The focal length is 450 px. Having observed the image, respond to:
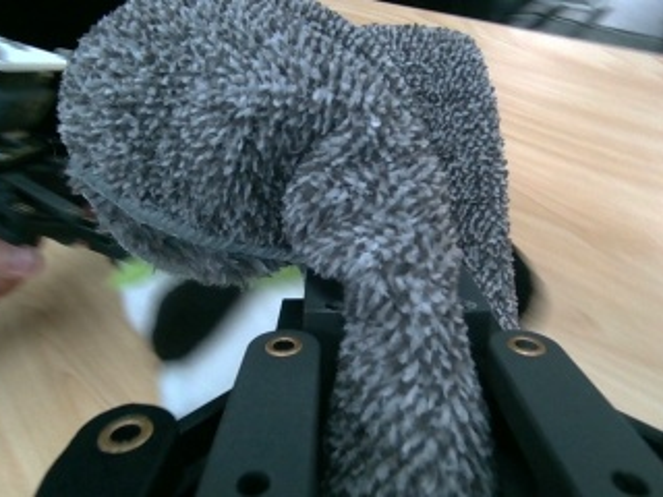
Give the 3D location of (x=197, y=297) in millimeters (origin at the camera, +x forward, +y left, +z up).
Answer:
(316, 93, -34)

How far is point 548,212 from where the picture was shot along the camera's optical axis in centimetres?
28.9

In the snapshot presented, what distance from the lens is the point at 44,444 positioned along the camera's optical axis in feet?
0.91

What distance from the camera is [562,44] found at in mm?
390

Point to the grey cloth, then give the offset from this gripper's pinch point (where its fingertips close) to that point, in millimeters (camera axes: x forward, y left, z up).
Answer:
(318, 187), offset (-25, 14, 18)

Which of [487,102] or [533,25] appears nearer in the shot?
[487,102]

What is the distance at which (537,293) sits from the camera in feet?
0.85

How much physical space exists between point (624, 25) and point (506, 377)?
175.4 centimetres

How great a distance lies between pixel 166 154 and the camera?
93 mm

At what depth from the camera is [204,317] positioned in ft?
1.00

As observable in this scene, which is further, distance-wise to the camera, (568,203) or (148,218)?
(568,203)

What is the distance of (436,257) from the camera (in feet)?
0.26

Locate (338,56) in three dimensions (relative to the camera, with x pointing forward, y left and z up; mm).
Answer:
(92, -2, 39)

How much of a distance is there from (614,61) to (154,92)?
0.40 m

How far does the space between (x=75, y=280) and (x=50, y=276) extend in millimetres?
27

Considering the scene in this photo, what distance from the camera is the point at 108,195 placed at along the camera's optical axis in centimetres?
9.6

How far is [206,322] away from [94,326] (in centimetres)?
9.0

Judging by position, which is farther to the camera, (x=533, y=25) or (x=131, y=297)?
(x=533, y=25)
